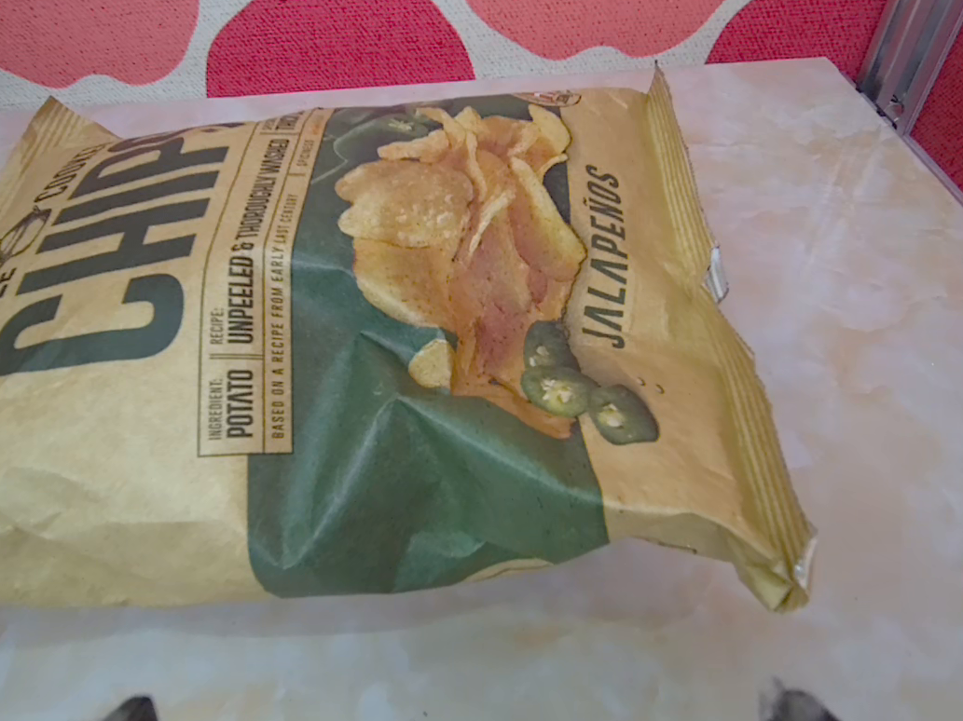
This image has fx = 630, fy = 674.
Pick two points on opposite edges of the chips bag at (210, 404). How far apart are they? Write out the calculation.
Real span ~ 14.2 cm
Opposite edges: (194, 129), (222, 600)
Span in the image = sqrt((222 - 194)**2 + (600 - 129)**2) = 472 px
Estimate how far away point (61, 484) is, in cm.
14.9
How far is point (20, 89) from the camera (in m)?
0.43
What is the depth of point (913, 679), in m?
0.17
